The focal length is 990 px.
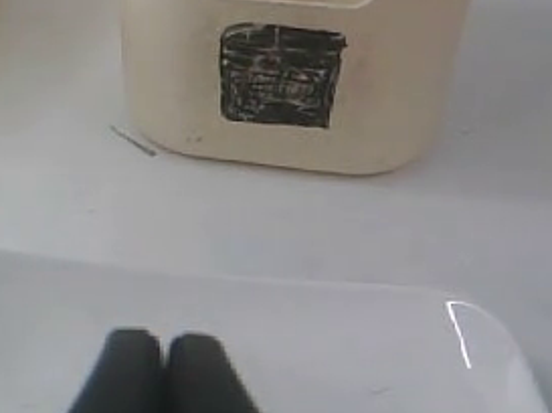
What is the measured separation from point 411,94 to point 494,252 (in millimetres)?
79

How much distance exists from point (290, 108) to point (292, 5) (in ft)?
0.177

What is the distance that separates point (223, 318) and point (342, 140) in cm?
12.6

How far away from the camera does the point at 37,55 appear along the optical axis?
1.916 ft

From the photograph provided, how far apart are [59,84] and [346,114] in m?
0.180

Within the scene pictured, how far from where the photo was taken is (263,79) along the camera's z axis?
1.507ft

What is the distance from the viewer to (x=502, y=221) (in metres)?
0.473

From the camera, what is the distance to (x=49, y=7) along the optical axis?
2.124 ft

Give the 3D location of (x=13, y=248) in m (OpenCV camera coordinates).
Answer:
(-0.114, 0.018, 0.426)

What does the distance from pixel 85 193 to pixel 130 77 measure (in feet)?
0.216

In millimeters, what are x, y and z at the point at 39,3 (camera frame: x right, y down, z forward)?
(-158, -136, 650)

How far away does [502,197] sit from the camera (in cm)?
49.1

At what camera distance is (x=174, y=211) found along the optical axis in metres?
0.458

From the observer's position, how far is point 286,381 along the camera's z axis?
37.2cm

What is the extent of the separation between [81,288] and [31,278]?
2.2cm

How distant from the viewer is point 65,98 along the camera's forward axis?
0.543 m

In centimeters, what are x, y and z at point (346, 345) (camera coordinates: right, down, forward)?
(2.6, 5.2, 39.0)

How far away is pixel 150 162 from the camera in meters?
0.493
